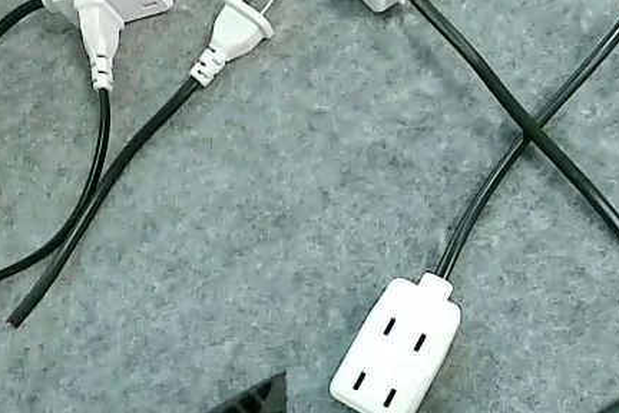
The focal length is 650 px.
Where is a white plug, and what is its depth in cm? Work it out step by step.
Location: (241, 26)
Endpoints: (215, 24), (258, 44)
Apparent span = sqrt((258 - 215)^2 + (44 - 24)^2) = 47 px
True span ≈ 2.0 cm
Distance from the camera = focal length * true span / apparent span = 650 * 2.0 / 47 = 27.7 cm
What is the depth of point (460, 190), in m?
0.25
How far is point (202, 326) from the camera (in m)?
0.26
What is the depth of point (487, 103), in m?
0.25
